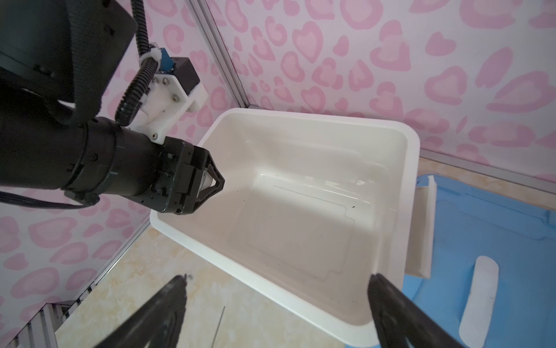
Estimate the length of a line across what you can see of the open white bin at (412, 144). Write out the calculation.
True span ≈ 32.6 cm
Opposite edges: (206, 133), (406, 253)
Span in pixels = √((406 − 206)² + (253 − 133)²) = 233 px
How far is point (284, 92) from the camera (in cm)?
56.4
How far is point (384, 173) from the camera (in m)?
0.299
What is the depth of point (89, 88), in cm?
11.3
